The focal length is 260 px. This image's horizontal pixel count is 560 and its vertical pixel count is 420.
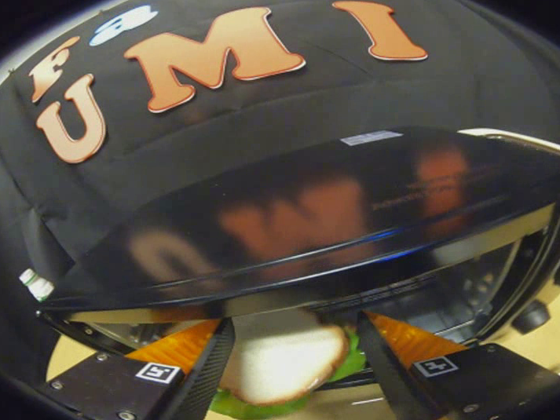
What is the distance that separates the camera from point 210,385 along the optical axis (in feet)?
0.275

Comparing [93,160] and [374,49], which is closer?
[374,49]

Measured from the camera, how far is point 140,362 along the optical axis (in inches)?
2.76

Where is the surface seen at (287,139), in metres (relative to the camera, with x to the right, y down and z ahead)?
(0.015, -0.183, 0.559)

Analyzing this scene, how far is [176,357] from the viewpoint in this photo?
0.087 metres

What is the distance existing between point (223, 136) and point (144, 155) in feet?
0.746

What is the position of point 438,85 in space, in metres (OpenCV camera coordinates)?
(0.363, -0.348, 0.451)

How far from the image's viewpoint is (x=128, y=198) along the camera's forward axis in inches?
26.30

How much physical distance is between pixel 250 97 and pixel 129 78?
0.321m

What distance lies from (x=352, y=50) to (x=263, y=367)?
613 mm

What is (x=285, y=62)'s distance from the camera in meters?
0.457

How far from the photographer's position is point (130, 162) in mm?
604

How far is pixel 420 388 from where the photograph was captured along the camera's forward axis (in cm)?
5.3

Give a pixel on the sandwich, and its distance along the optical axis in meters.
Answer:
(282, 364), 0.126 meters

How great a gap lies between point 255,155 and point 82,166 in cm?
55.8

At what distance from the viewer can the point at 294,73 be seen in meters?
0.474

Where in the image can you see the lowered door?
(356, 415)

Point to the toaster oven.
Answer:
[332, 211]

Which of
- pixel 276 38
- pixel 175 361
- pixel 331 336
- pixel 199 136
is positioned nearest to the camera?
pixel 175 361

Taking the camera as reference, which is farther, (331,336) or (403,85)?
(403,85)
